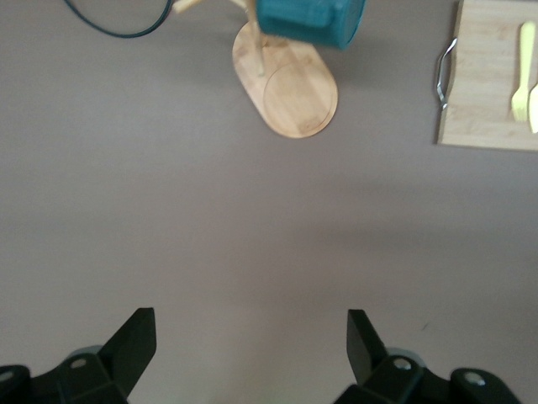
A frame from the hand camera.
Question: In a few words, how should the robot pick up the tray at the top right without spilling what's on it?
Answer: Keep it level and lift slowly.

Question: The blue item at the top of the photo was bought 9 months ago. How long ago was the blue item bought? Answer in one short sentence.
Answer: It was bought 9 months ago.

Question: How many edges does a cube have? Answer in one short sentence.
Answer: A cube has 12 edges.

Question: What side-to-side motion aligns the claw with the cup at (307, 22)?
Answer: Right: 0.046 m

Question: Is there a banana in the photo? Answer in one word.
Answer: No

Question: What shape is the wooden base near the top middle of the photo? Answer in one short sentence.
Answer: It is a long oval with rounded ends.

